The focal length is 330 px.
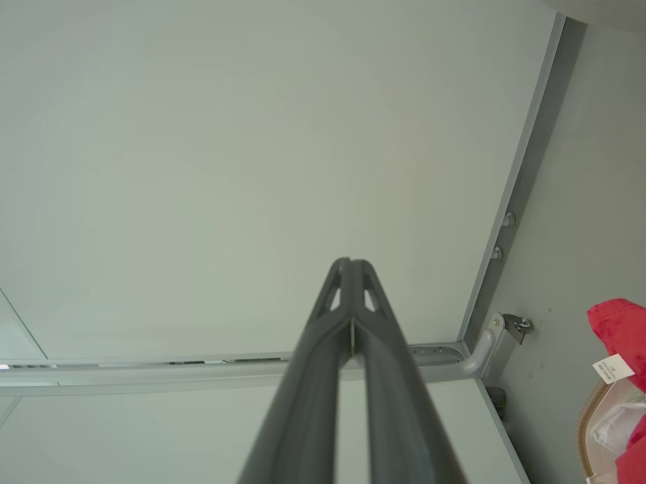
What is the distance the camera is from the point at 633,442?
0.37m

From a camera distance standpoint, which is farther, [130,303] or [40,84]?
[130,303]

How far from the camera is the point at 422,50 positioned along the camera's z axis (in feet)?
1.83

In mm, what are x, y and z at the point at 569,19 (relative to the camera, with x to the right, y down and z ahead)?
(453, -411, 558)

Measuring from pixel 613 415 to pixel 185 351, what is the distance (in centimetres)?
93.0

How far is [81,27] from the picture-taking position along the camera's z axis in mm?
535

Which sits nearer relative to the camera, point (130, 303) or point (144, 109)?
point (144, 109)

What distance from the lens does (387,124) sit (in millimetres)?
626

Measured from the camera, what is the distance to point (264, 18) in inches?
21.12

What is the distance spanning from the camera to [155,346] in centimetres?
90.8

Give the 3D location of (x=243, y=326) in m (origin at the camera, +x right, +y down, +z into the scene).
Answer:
(-0.209, 0.226, 0.889)

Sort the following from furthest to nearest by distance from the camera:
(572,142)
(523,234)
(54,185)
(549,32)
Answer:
(523,234)
(54,185)
(572,142)
(549,32)

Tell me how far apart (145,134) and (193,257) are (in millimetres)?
276

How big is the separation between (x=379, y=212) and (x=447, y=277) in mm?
270

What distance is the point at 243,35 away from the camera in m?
0.55

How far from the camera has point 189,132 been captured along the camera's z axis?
628 mm

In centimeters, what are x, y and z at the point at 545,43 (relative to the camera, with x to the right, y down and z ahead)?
(39.6, -35.5, 54.9)

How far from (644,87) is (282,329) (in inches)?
34.86

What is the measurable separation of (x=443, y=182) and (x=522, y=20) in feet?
1.02

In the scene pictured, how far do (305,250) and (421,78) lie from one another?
43.0 centimetres

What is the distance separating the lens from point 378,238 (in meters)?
0.76

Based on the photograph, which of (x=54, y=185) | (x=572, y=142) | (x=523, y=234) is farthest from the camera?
(x=523, y=234)

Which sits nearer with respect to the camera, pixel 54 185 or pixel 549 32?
pixel 549 32
